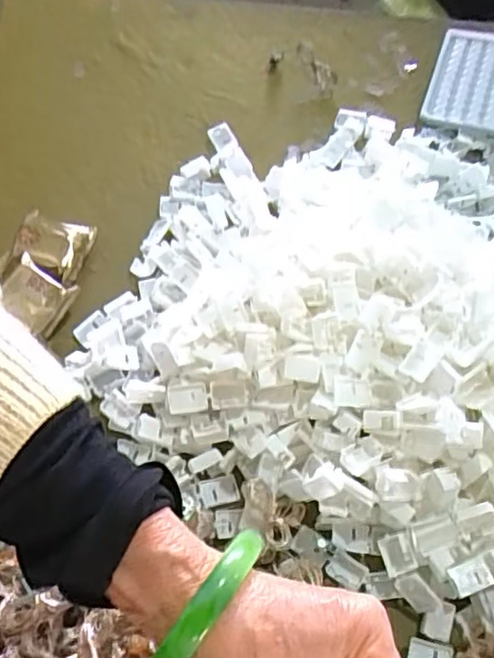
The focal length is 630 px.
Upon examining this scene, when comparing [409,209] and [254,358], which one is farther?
[409,209]

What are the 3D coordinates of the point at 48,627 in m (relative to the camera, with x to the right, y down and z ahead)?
(-0.121, 0.182, 0.372)

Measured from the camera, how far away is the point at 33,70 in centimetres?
62.2

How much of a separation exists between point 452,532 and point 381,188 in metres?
0.282

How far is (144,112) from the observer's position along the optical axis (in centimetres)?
61.5

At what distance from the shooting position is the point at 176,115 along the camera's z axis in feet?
1.999

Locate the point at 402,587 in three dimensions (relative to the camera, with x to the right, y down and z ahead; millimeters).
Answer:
(106, 175, 418)

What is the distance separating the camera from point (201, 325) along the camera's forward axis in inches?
18.17

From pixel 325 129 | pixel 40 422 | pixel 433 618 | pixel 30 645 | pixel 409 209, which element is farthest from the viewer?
pixel 325 129

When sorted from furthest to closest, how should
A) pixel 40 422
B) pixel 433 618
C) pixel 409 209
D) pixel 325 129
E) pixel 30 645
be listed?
pixel 325 129
pixel 409 209
pixel 433 618
pixel 30 645
pixel 40 422

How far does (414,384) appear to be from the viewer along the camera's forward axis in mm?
440

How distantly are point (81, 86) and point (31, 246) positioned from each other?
200 millimetres

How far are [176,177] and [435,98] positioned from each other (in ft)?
0.882

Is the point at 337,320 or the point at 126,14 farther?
the point at 126,14

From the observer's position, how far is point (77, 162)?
0.591 metres

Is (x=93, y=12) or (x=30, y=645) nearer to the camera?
(x=30, y=645)

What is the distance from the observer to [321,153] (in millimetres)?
586

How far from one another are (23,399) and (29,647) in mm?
201

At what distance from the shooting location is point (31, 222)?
0.512 meters

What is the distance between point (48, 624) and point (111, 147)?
41.8cm

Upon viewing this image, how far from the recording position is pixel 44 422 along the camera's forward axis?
0.249m

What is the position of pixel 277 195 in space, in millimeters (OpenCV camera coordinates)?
(26, -113, 548)
